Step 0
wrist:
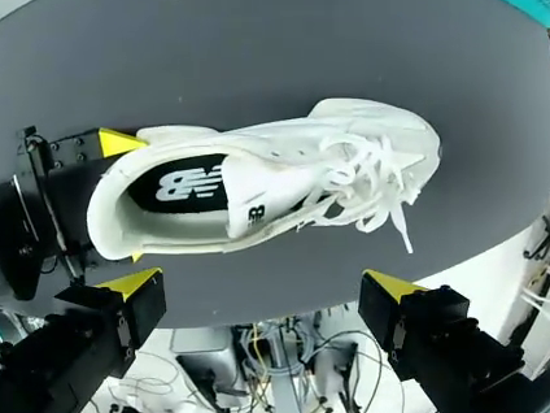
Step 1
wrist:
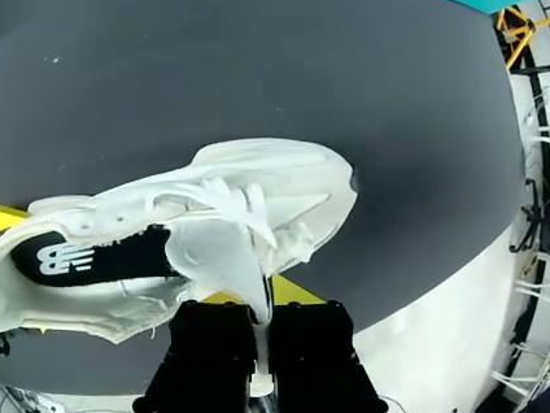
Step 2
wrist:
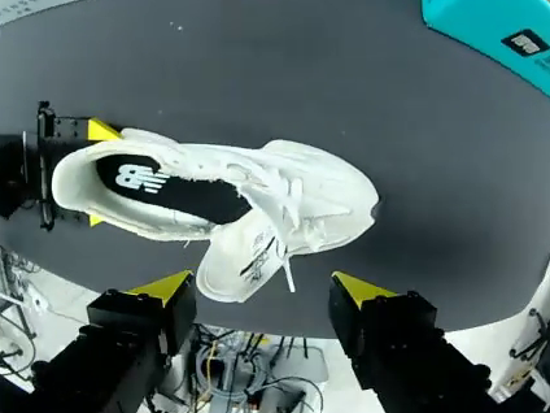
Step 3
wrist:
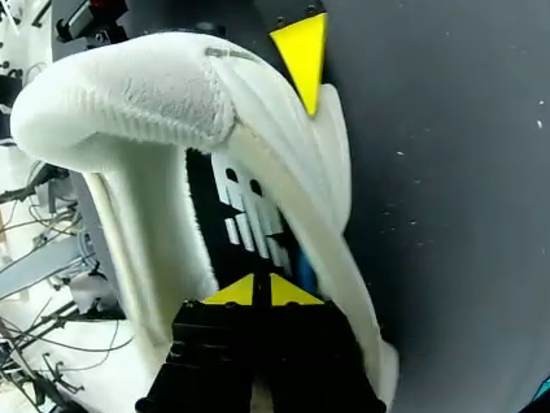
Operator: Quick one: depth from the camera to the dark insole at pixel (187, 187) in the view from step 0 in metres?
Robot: 0.200 m.
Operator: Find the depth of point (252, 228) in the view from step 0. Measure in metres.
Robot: 0.157 m.
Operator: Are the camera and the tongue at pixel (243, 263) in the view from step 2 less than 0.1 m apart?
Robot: No.
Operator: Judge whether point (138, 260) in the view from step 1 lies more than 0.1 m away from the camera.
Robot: Yes.
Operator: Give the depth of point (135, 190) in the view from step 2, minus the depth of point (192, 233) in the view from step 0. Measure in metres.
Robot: 0.055 m.
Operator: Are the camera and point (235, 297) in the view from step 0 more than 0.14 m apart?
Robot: Yes.
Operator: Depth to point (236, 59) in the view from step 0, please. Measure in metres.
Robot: 0.214 m.
